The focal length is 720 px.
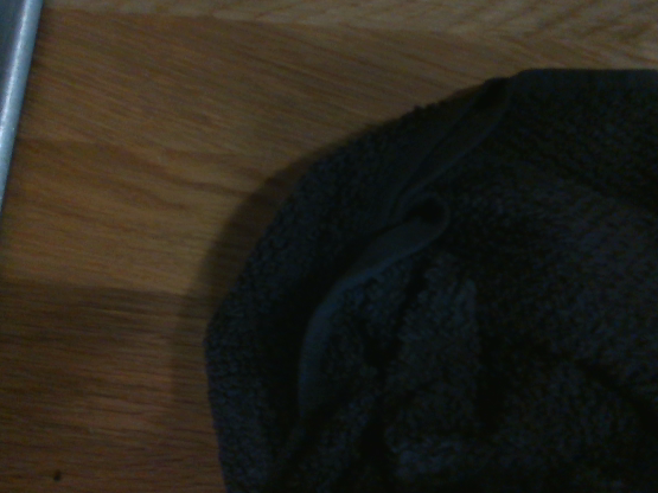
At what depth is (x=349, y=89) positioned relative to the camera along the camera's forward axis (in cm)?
25.2

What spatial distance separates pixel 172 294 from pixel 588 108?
0.494 feet

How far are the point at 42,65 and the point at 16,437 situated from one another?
13.0 centimetres

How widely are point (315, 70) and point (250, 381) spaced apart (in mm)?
112

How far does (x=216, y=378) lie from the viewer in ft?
0.710

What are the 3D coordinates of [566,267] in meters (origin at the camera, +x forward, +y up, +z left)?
(0.200, -0.006, -0.065)

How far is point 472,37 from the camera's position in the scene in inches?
9.93

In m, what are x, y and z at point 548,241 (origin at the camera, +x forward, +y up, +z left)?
(0.203, 0.002, -0.062)

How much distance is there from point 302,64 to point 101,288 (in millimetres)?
105

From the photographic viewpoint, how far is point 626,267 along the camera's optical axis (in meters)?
0.200

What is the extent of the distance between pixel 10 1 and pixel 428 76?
0.494 ft

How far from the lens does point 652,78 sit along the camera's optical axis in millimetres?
238

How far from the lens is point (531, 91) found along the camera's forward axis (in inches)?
9.31

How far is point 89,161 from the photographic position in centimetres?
25.4

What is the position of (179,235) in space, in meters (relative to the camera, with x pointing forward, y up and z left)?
(0.247, 0.004, 0.051)

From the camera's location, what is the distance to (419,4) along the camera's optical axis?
0.838ft

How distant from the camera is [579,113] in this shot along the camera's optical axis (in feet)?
0.768

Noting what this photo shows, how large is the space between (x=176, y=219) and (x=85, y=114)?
52 mm
